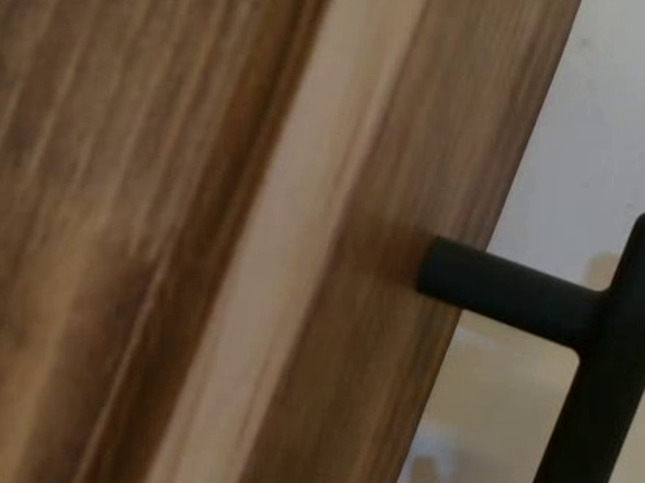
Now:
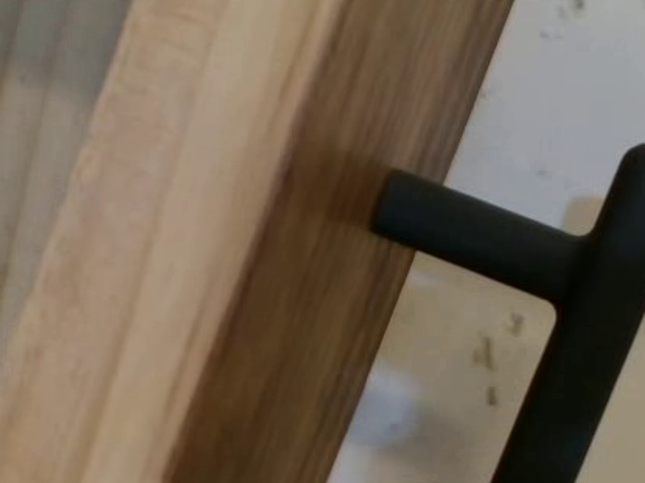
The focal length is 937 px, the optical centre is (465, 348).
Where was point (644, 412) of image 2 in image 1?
out of view
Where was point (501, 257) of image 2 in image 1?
moved
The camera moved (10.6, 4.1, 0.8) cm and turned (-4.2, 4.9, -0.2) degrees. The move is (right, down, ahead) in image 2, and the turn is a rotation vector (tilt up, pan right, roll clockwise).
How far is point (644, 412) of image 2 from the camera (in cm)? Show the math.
In image 1: out of view, so can't triangulate
Depth by eye: about 24.2 cm
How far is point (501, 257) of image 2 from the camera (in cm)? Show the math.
In image 1: it moved, so can't triangulate
Depth by eye: about 16.9 cm
